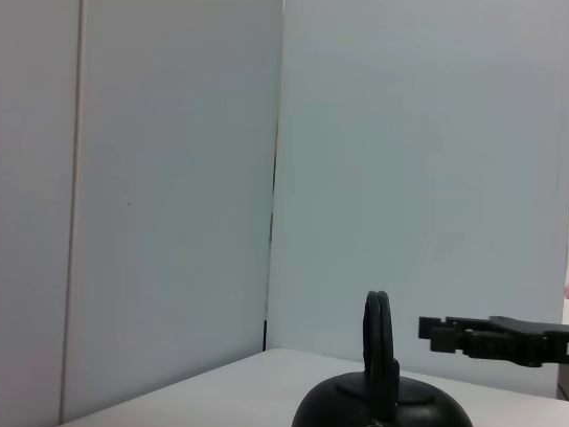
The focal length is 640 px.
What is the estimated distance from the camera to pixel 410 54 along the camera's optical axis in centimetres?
86.8

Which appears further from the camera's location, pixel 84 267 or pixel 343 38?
pixel 343 38

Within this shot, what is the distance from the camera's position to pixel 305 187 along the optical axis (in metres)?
0.928

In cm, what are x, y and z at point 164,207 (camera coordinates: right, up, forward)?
(-13.4, 0.6, 70.9)

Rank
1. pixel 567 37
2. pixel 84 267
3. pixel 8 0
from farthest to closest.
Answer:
pixel 567 37 → pixel 84 267 → pixel 8 0

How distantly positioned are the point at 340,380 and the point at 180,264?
326 mm

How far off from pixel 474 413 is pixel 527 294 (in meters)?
0.188

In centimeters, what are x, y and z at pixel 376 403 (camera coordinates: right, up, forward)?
(6.0, -12.6, 42.4)

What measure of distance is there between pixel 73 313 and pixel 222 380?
23.5 centimetres

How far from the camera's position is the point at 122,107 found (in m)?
0.638

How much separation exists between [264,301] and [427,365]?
24.5 cm

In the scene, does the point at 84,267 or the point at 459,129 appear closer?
the point at 84,267

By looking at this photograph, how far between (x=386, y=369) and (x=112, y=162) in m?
0.349

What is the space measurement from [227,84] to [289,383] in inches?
14.96

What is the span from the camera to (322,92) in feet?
3.016

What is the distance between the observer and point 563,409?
73.4cm

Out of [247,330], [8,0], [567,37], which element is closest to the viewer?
[8,0]

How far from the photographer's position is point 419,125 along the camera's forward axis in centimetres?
86.2

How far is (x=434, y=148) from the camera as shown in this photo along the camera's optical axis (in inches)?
33.61

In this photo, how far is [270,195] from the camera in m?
0.937

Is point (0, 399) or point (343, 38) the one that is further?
point (343, 38)

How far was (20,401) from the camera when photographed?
548 millimetres

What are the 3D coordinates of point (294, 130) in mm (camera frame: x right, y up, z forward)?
(15, 122, 936)
